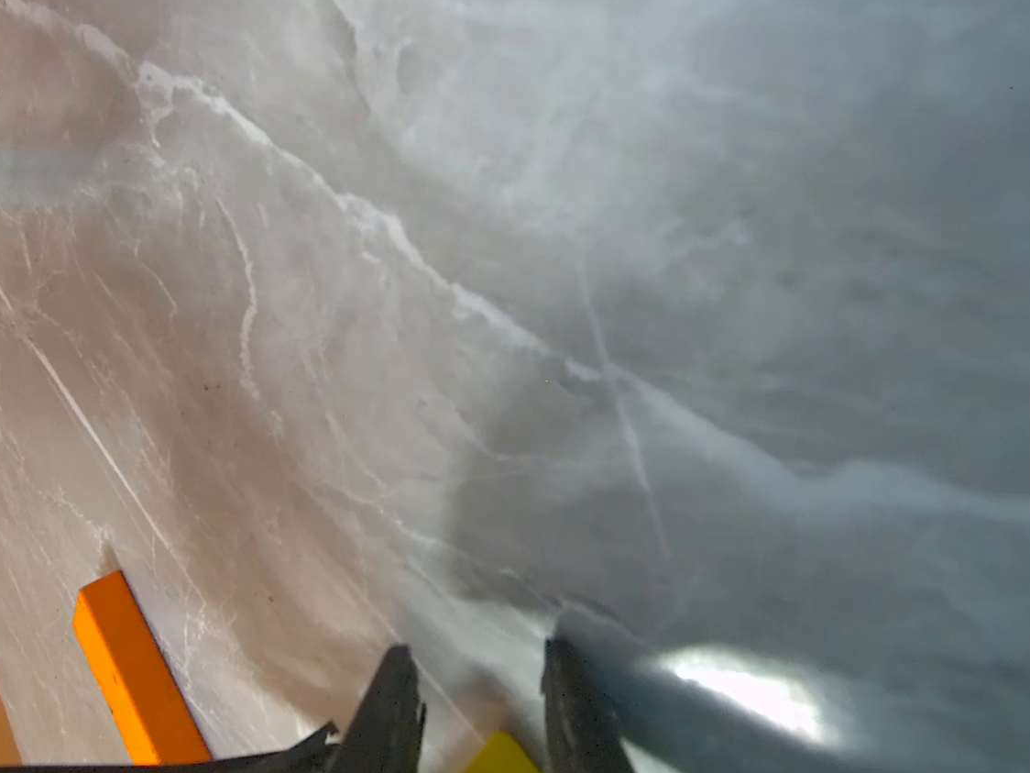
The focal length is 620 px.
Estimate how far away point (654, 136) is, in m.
0.070
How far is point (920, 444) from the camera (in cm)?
6.0
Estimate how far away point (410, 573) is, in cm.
11.7
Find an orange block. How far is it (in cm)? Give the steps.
Location: (113, 633)
Edge pixels: (103, 694), (166, 663)
Span in the image = √((166 - 103)² + (694 - 663)²) = 70 px
Physical span ≈ 2.4 cm
Distance from the camera = focal length × physical span / span in the image = 620 × 2.4 / 70 = 21.3 cm
